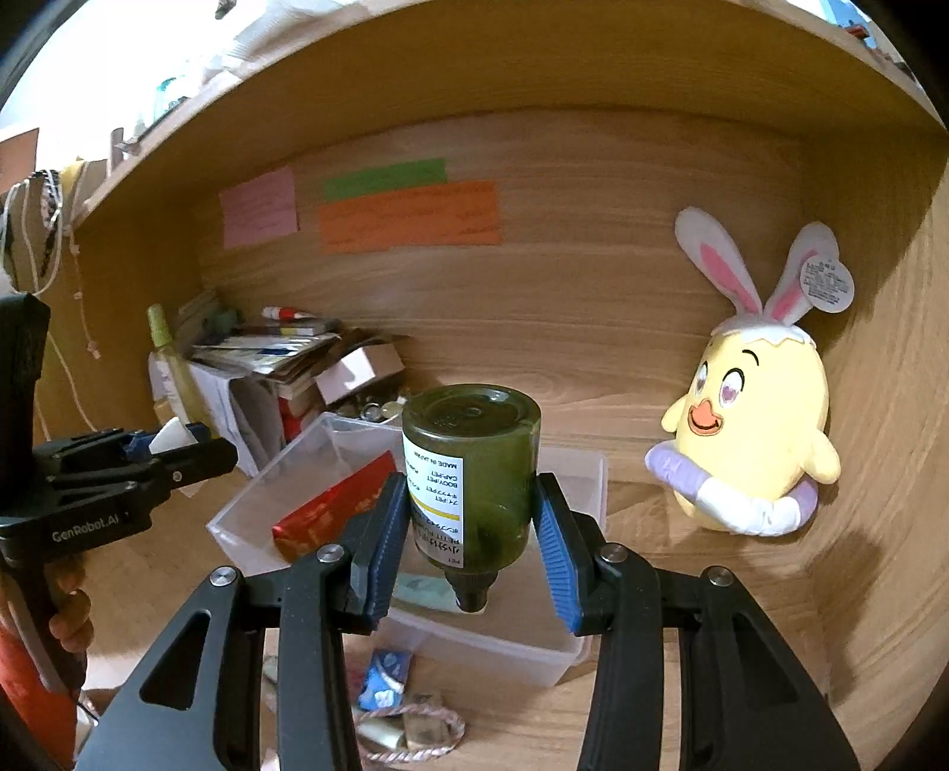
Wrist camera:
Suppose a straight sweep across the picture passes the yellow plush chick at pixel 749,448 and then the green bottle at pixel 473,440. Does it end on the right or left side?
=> left
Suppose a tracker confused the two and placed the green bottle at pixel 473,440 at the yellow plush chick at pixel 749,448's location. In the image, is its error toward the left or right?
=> right
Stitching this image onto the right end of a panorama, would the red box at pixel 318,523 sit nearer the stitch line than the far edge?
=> yes
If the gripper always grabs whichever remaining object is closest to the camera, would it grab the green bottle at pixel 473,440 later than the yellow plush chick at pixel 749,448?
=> no
